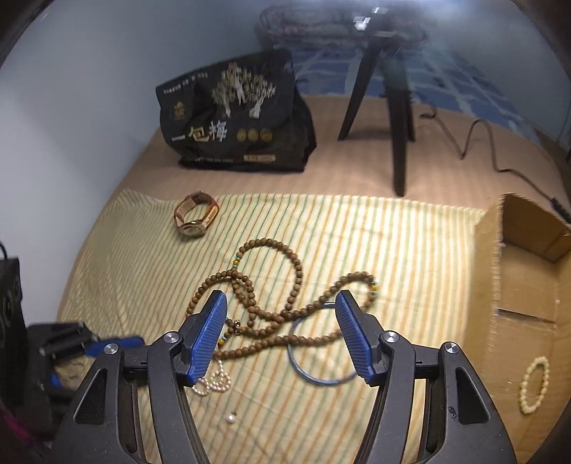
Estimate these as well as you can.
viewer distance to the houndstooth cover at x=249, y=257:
Houndstooth cover not visible.
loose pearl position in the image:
x=231, y=417
